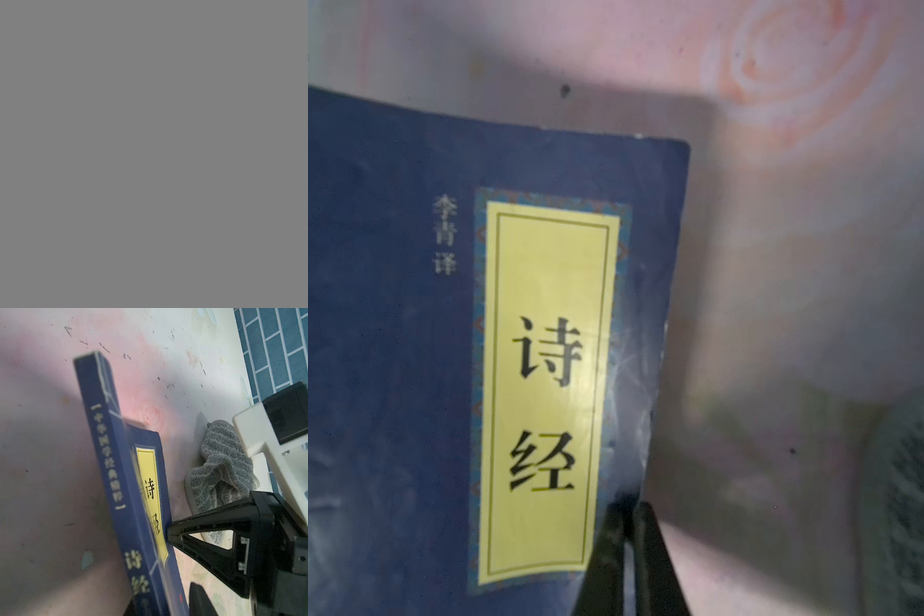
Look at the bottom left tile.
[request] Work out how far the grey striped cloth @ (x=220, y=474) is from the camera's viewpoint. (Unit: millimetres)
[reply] 218 millimetres.
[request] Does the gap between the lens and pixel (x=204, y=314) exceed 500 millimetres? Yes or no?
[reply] No.
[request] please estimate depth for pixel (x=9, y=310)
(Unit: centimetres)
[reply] 13 centimetres.
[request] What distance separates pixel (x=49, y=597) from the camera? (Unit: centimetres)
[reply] 11 centimetres.
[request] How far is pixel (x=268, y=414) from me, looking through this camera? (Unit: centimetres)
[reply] 12 centimetres.
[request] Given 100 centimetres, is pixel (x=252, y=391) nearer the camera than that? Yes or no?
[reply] Yes.
